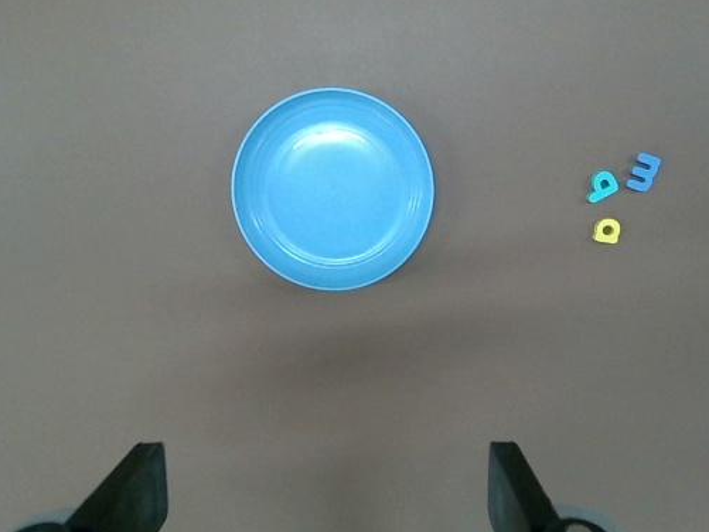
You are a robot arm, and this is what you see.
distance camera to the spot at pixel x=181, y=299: 58.2 centimetres
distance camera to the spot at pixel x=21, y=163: 55.4 centimetres
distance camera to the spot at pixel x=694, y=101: 52.7 centimetres
